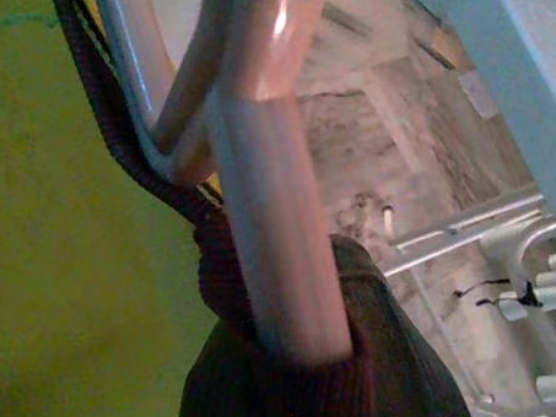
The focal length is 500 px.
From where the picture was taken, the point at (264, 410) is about 5.8 cm away.
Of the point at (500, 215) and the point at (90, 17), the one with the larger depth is the point at (500, 215).
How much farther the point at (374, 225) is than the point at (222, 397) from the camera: 124.9 cm.
